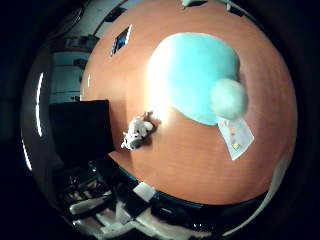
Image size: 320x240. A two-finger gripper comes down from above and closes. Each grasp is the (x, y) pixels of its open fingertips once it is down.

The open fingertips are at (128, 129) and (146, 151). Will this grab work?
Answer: Yes

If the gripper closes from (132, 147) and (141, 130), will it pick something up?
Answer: No

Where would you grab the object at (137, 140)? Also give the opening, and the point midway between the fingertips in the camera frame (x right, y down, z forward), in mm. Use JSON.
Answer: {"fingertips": [[131, 117], [138, 149]], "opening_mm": 90, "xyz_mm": [-60, 43, 191]}

